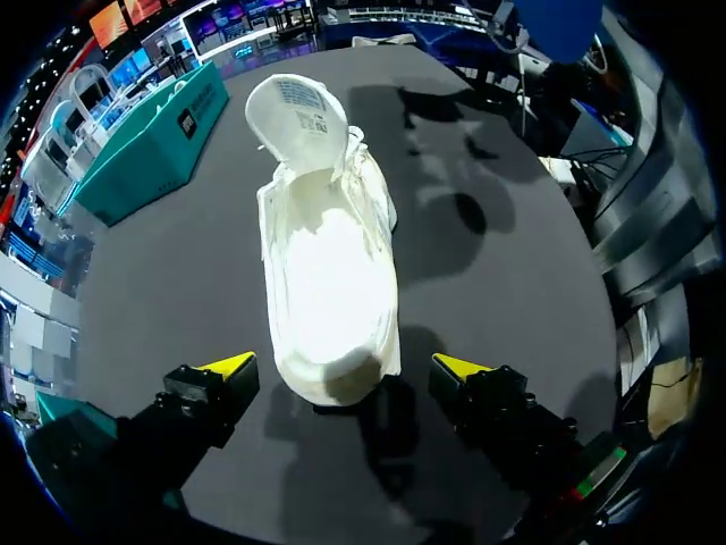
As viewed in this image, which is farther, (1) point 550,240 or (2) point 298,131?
(1) point 550,240

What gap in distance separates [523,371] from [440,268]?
5.46 inches

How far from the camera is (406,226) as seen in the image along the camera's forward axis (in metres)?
0.251

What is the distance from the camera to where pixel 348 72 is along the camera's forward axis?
0.445 meters

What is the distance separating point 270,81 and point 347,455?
292mm

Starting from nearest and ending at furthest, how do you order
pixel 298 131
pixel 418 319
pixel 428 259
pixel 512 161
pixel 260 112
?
pixel 260 112 → pixel 298 131 → pixel 418 319 → pixel 428 259 → pixel 512 161

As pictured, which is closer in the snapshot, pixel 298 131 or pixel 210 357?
pixel 298 131

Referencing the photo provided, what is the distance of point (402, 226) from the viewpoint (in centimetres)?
25.1

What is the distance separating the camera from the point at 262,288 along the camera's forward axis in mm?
238

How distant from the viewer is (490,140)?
0.303 meters

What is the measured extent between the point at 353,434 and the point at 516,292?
0.695 feet

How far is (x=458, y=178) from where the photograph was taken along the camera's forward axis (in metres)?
0.273

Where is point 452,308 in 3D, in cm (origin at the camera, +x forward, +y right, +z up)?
(21.2, 9.1, -3.4)

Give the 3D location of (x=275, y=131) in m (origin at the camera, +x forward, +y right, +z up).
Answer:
(0.140, -0.056, 0.098)

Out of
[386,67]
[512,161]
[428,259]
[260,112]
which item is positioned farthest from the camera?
[386,67]

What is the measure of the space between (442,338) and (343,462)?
14.7 cm

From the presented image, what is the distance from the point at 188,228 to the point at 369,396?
0.321 metres

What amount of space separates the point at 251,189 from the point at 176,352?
236 mm

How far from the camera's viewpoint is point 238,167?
12.68 inches

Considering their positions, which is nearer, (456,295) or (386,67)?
(456,295)

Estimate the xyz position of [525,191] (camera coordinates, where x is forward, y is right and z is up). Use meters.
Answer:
(0.258, 0.236, 0.112)

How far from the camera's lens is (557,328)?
0.187 meters

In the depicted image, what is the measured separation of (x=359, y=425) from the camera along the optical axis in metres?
0.180
